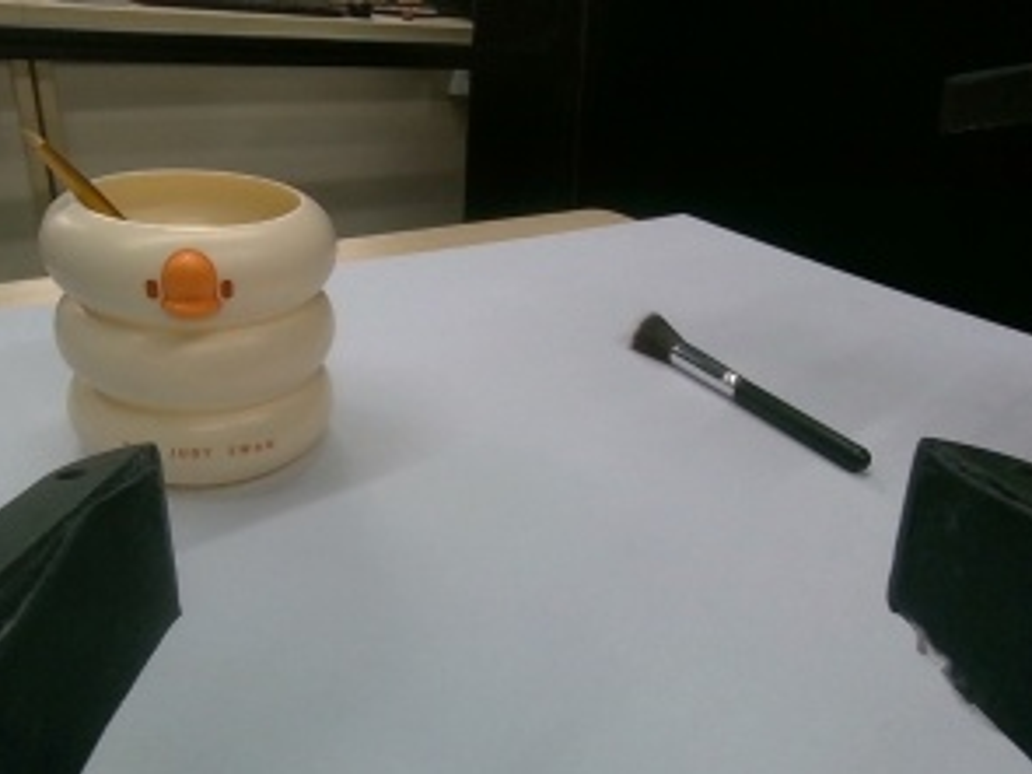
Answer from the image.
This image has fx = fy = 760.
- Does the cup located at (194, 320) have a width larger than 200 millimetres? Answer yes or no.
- No.
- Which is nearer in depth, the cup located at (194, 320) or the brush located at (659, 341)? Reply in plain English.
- Between the cup located at (194, 320) and the brush located at (659, 341), the one that comes first in depth is the cup.
